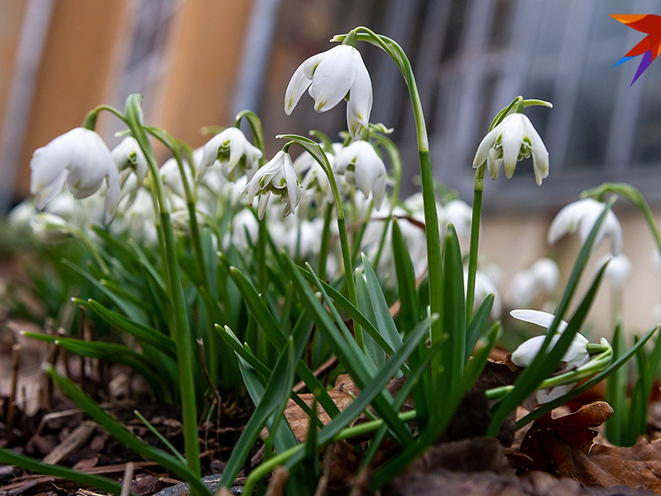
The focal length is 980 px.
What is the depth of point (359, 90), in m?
0.27
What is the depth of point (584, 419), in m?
0.29
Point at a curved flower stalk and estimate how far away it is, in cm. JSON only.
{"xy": [508, 153], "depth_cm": 26.2}
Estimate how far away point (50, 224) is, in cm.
42.0
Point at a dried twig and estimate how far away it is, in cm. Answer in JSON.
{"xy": [13, 390], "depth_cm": 36.3}
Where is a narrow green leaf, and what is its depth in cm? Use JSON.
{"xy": [564, 304], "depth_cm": 24.1}
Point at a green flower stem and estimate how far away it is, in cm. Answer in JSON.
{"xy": [175, 295], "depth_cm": 26.9}
